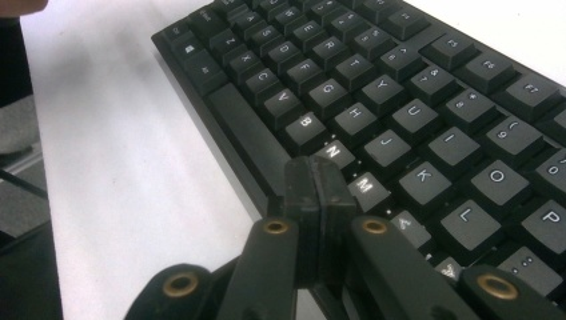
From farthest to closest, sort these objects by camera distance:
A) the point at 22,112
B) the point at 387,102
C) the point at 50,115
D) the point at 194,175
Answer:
1. the point at 22,112
2. the point at 50,115
3. the point at 194,175
4. the point at 387,102

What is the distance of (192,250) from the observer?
0.126 meters

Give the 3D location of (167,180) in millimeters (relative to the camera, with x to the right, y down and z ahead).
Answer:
(-58, 10, 147)

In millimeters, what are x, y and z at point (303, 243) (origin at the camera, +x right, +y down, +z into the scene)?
(5, 21, 74)

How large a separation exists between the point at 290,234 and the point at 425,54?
0.389 ft

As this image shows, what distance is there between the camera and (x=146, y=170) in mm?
152

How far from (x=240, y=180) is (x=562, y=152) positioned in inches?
4.61

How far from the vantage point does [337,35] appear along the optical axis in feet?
0.506

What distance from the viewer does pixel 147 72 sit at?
0.633 feet

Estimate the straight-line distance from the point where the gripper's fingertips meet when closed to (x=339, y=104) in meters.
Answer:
0.039

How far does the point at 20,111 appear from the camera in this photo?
119.2 cm

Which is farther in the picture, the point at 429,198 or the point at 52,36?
the point at 52,36

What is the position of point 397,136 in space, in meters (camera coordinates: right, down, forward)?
(0.045, -0.009, 0.114)

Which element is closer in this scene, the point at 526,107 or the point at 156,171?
the point at 526,107

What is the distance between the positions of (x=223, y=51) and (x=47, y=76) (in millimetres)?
145

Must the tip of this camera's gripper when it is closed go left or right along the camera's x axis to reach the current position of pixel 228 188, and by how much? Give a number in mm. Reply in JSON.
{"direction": "left", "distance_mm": 34}

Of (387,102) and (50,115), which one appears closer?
(387,102)

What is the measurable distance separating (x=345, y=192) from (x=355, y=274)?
2.1cm

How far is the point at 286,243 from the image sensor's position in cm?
6.2

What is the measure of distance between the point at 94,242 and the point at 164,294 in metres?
0.107

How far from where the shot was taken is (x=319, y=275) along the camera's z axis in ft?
0.248

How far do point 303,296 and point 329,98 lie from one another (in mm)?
83

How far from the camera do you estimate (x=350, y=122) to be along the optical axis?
0.121m

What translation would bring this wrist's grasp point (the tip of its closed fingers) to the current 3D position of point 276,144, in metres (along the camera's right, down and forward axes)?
(-0.011, -0.013, 0.013)

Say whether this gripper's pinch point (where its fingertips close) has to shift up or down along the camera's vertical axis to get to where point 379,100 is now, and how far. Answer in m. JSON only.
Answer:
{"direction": "up", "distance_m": 0.032}

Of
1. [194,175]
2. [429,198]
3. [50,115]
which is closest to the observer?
[429,198]

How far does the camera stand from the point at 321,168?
8.9cm
